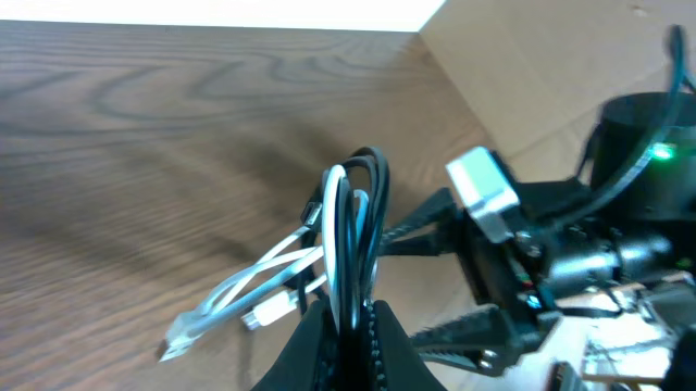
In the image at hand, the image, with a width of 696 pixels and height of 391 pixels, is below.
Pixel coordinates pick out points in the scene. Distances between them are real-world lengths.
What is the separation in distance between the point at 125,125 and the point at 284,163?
17.8cm

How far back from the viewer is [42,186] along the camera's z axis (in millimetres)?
290

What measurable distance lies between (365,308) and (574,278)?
18.7 centimetres

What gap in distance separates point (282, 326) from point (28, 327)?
196mm

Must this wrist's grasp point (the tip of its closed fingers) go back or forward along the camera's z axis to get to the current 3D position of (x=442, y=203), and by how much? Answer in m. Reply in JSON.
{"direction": "forward", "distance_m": 0.166}

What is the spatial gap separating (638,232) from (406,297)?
30.3cm

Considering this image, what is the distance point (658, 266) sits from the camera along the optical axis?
217 mm

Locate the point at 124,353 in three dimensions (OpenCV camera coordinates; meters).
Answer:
(-0.176, 0.123, 0.272)

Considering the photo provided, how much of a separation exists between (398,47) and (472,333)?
76.3 centimetres

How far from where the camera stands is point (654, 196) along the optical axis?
19.6 cm

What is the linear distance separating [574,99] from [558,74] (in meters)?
0.07

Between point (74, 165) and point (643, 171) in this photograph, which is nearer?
point (643, 171)

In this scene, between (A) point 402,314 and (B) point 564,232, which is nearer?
(B) point 564,232

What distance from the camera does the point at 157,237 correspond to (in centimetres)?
32.5

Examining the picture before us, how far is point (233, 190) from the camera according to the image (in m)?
0.40

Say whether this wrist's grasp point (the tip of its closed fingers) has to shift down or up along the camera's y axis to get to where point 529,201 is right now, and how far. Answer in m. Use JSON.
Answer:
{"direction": "up", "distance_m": 0.031}

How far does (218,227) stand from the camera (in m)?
0.36

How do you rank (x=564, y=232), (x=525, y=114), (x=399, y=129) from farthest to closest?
(x=525, y=114) > (x=399, y=129) > (x=564, y=232)

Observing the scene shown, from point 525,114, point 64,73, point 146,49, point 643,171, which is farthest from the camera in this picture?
point 525,114

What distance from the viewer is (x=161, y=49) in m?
0.42

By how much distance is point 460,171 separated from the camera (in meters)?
0.20

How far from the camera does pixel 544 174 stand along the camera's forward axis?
853 millimetres

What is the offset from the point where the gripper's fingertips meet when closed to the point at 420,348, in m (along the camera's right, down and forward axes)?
(0.043, 0.058, 0.116)

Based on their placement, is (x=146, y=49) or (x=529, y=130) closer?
(x=146, y=49)

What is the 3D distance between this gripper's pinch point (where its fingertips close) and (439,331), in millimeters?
135

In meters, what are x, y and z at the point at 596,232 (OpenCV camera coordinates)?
(0.154, 0.023, 0.219)

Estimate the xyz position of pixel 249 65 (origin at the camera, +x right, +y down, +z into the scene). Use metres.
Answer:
(-0.144, -0.186, 0.502)
